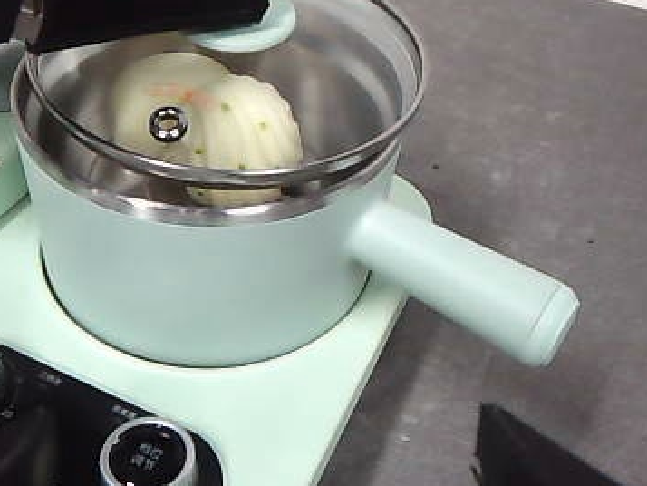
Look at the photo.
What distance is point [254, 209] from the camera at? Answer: 10.8 inches
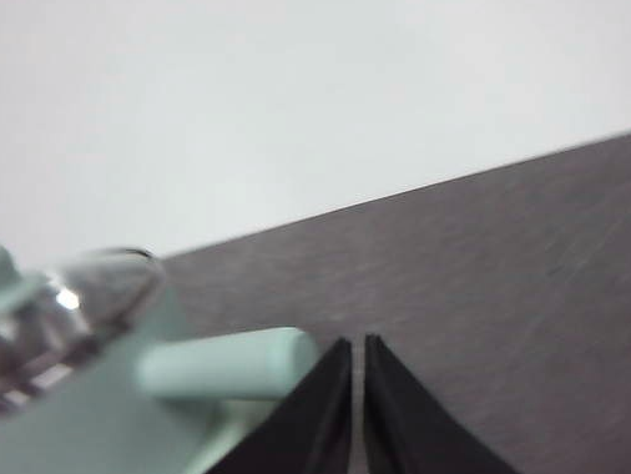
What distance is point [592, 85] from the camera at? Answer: 25.6 inches
